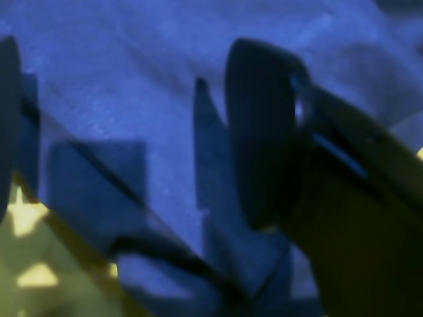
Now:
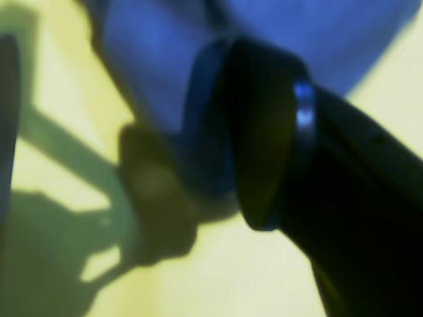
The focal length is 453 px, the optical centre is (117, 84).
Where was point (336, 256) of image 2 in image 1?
on the gripper
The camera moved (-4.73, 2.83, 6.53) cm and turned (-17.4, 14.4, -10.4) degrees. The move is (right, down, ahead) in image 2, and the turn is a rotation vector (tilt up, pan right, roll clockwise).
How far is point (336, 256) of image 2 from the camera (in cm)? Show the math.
Same point in image 1: it moves with the camera, so can't triangulate
Depth by eye ≈ 7.6 cm
